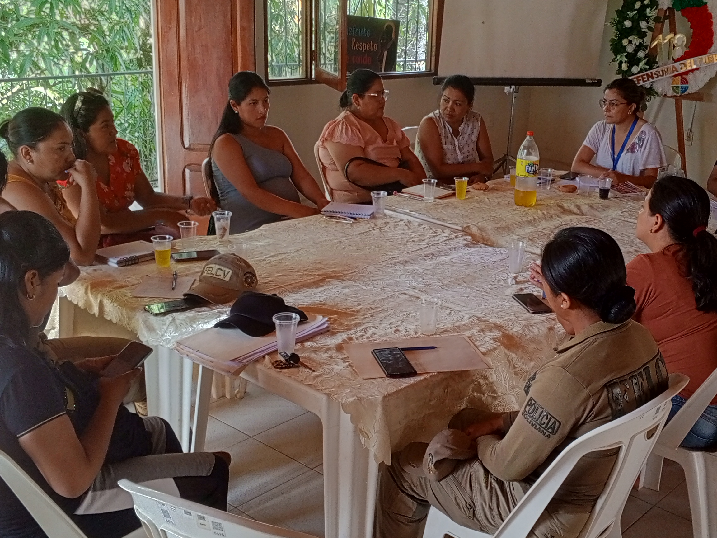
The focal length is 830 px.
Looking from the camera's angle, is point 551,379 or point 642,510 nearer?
point 551,379

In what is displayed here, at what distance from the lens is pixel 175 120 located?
15.5 ft

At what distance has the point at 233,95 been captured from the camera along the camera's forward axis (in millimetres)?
3599

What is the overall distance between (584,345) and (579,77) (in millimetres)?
5686

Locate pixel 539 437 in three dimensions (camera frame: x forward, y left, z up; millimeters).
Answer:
(1549, -342, -319)

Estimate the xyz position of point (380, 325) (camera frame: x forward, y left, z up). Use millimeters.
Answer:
(2113, -57, -142)

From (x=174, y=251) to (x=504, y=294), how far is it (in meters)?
1.04

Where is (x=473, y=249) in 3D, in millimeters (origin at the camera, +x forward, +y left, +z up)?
(2835, -395, 67)

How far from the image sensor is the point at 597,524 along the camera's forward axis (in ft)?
5.49

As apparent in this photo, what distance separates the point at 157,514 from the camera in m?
1.24

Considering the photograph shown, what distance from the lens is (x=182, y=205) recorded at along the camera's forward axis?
3.52 metres

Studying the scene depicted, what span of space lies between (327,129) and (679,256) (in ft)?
7.47

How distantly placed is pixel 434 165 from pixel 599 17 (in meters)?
3.22

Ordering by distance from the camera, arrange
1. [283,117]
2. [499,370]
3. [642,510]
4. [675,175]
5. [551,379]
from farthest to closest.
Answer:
[283,117], [675,175], [642,510], [499,370], [551,379]

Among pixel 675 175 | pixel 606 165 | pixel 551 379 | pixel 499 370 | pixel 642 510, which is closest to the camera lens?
pixel 551 379

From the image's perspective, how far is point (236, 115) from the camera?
12.0 feet

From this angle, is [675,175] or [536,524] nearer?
[536,524]

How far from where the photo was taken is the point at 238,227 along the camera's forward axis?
3722 mm

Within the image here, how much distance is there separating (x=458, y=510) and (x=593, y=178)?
2.55m

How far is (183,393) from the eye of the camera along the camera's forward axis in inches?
92.1

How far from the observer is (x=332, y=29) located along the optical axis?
5.07m

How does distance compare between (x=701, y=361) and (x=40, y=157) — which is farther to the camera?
(x=40, y=157)

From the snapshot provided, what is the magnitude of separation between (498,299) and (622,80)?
2.34 m
